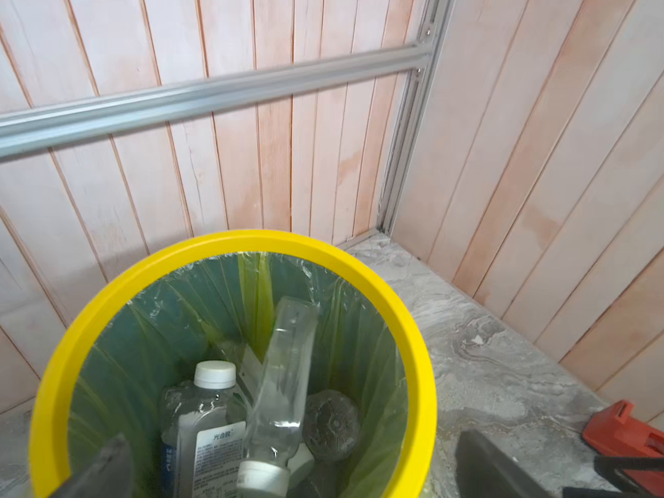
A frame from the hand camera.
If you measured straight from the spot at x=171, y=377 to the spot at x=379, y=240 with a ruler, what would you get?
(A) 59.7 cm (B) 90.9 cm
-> A
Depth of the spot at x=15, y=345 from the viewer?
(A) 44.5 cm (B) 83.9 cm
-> A
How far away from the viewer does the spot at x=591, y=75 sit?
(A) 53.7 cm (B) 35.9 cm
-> A
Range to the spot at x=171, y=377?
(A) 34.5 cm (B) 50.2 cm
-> A
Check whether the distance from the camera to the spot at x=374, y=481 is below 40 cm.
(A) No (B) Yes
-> B
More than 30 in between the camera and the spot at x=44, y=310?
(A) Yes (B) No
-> B
